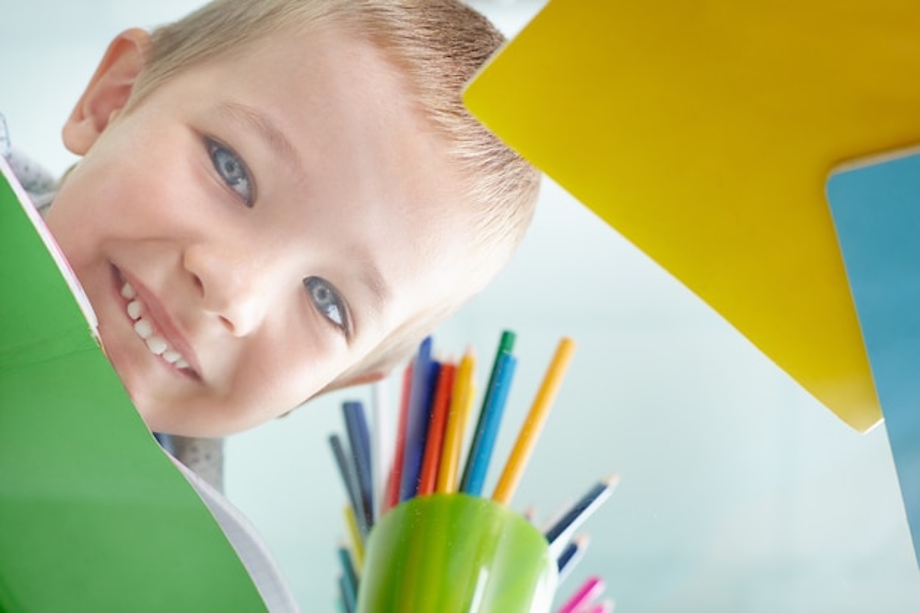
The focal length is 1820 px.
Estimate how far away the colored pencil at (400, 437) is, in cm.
57.7
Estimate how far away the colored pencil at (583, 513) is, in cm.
58.9
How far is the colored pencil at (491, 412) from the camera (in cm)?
58.5
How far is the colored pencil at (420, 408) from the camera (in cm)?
58.4
